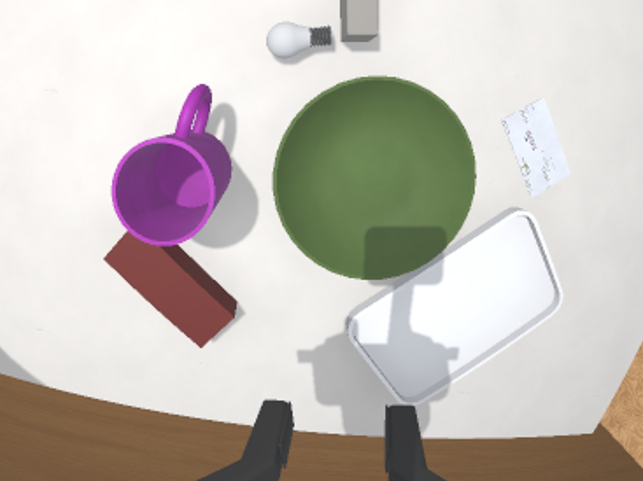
Question: What's the as-the-crow-flies distance from the card near (537, 147) to the mug near (172, 177)? Don't use digits.
Answer: Three hundred thirty-five millimetres

Question: How far back from the lens is the bowl near (374, 177)? Don't use digits.
Answer: Three hundred sixty-three millimetres

Question: Quick sanity check: the bulb near (296, 39) more than 600 millimetres out from the camera?
Answer: No

Question: What's the depth to the card near (537, 147)? Don't use digits.
Answer: Three hundred seventy-two millimetres

Question: In this photo, does the tray near (458, 308) lie less than 200 millimetres from the point the shot was taken from?
Answer: No

Question: What distance is the mug near (172, 177) from the camera at? Don't use digits.
Answer: Three hundred forty-five millimetres

Question: How far away from the viewer does the block near (174, 287) sit? Don't use digits.
Answer: Three hundred forty-four millimetres

